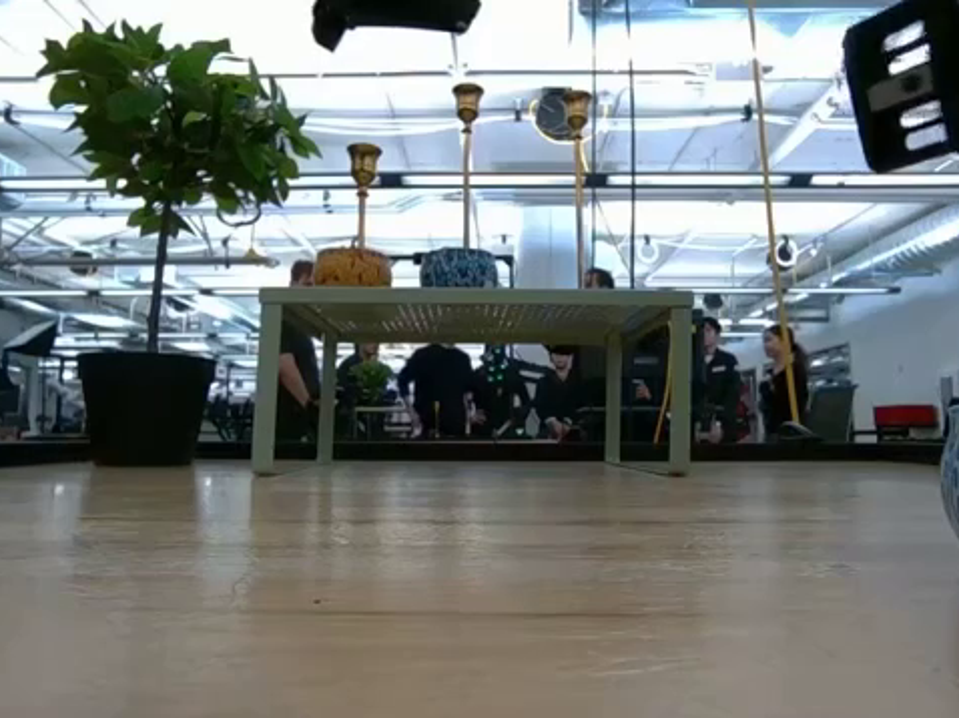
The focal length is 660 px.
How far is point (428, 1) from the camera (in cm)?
39.0
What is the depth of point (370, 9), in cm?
41.2
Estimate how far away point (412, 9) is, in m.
0.416
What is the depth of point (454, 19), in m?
0.420
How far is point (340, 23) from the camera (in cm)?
47.6
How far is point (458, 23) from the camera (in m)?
0.421
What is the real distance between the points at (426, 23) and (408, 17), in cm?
1.2
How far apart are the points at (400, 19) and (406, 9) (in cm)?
0.8
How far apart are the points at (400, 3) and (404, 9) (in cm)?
0.4
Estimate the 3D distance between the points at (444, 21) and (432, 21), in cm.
0.8
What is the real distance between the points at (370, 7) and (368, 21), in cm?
1.0
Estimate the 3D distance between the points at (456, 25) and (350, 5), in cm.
7.0
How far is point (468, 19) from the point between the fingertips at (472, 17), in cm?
0.9
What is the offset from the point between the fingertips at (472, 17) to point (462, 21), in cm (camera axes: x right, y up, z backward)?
-0.7, 0.1, -0.7
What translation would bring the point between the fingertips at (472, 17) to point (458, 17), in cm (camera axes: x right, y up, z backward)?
-0.9, 0.3, -0.7
